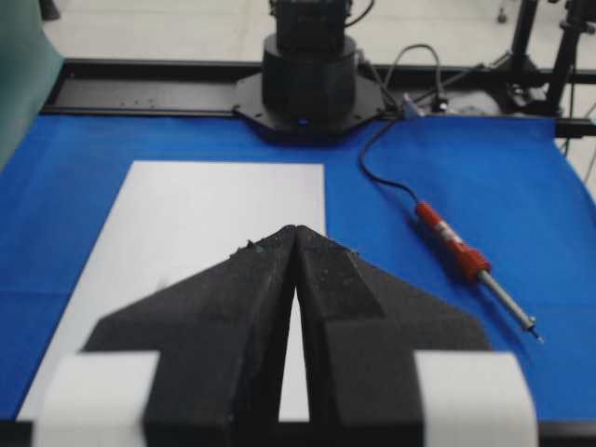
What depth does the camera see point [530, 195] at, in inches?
Approx. 25.7 inches.
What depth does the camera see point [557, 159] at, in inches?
Approx. 28.1 inches.
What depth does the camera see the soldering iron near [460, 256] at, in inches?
Approx. 20.9 inches.
